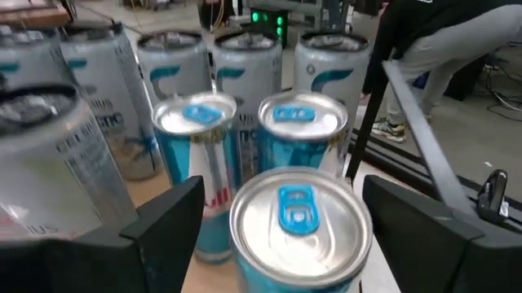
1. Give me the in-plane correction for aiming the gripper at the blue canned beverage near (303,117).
Right: 0.6 inches and up: 0.7 inches.
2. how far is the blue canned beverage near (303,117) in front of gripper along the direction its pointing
Approx. 2.0 inches.
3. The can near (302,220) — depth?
Approx. 3.5 inches.
